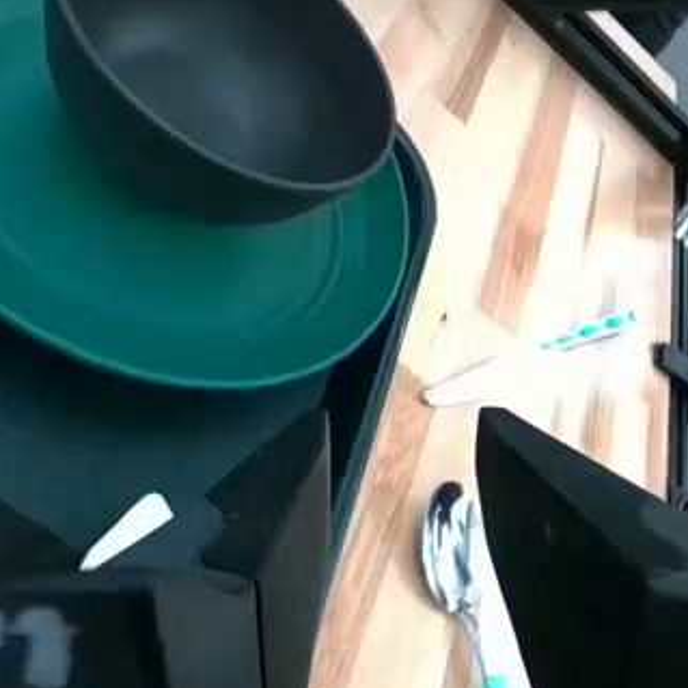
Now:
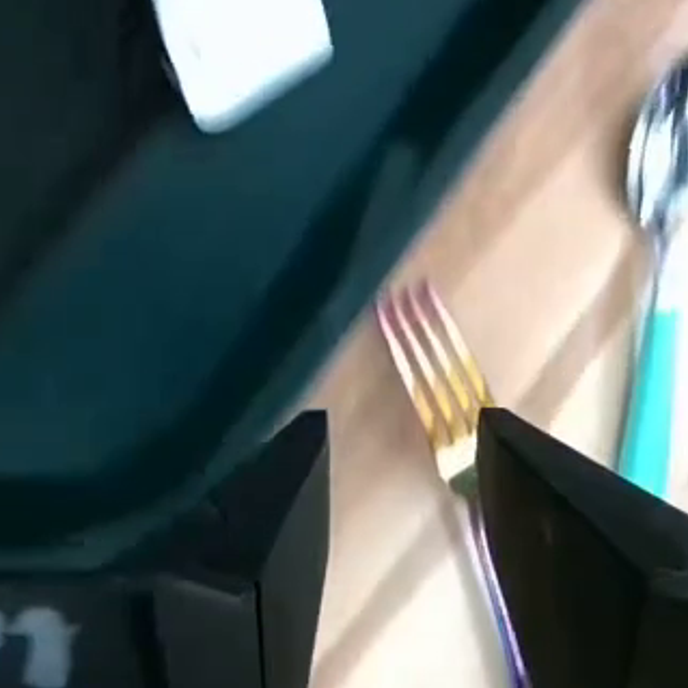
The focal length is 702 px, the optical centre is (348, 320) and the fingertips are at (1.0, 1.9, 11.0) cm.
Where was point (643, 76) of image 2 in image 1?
[414, 504]
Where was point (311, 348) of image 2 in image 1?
out of view
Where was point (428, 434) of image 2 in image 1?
out of view
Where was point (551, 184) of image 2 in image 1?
[376, 606]
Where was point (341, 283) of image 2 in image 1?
out of view
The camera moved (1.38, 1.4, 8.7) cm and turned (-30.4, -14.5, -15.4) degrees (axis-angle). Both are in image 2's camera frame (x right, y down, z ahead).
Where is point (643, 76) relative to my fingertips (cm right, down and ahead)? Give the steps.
Same point in image 1: (414, 504)
Lens distortion: small
Without the rotation = (414, 504) rotated by (30.4, 14.5, 15.4) degrees = (601, 162)
Shift in y = 162 - 76 = 86 px
Pixels from centre = 162 - 320 = -158 px
Depth = (focal length * move down - pixels from centre * move ahead) / shift = (702 * 1.4 - (-158) * 8.7) / 86 = (982.8 - (-1374.6)) / 86 = 2357.4 / 86 = 27.4 cm
Right of the camera: about 11.6 cm
Down from the camera: about -9.6 cm
Offset = (right, down, depth) - fingertips = (11.6, -9.6, 27.4) - (1.0, 1.9, 11.0) = (10.6, -11.5, 16.4) cm
Between the fingers? no
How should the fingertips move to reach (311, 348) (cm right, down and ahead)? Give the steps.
Same point in image 1: out of view, so can't triangulate
Estimated depth: about 21.1 cm
Right of the camera = (x - centre x) * depth / focal length = (311 - 348) * 21.1 / 702 = -1.1 cm
Down from the camera = (y - centre y) * depth / focal length = (348 - 320) * 21.1 / 702 = 0.8 cm
Offset = (right, down, depth) - fingertips = (-1.1, 0.8, 21.1) - (1.0, 1.9, 11.0) = (-2.1, -1.1, 10.1) cm
Between the fingers? no
